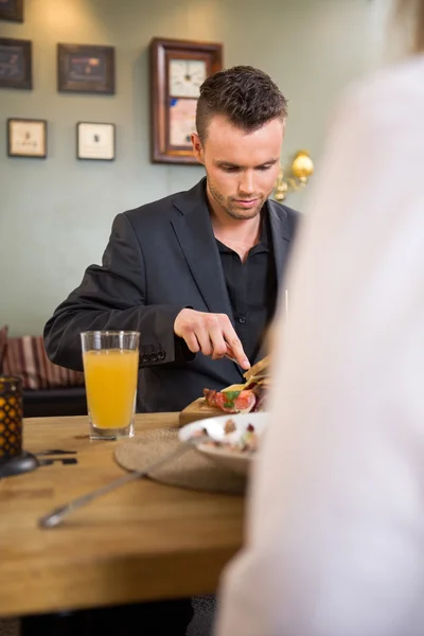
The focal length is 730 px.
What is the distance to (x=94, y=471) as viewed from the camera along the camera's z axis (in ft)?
3.48

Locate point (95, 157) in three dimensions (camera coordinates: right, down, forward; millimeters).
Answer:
(-722, -999, 4570)

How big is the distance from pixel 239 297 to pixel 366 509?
1.95m

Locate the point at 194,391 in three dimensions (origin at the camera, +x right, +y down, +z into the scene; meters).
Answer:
(-0.05, 0.21, 2.14)

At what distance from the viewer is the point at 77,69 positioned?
4.50 meters

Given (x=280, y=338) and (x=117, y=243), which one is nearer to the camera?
(x=280, y=338)

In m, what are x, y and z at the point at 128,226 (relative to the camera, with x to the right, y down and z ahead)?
(-0.27, -0.29, 2.36)

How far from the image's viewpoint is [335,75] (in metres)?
4.99

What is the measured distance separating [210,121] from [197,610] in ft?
5.45

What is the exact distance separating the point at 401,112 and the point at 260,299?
196cm

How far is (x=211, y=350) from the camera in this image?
163cm

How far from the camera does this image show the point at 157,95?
4586 millimetres

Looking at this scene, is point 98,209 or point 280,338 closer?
point 280,338

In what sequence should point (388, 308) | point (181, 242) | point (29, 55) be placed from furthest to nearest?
point (29, 55) → point (181, 242) → point (388, 308)

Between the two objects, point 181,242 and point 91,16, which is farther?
point 91,16

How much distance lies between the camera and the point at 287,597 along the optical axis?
483 millimetres

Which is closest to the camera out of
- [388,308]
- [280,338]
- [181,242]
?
[388,308]

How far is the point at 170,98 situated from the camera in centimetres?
463

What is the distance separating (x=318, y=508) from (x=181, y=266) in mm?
1876

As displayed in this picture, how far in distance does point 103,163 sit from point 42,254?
69cm

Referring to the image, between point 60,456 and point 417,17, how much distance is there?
827 mm

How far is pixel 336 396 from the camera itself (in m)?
0.48

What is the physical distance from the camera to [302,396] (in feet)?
1.60
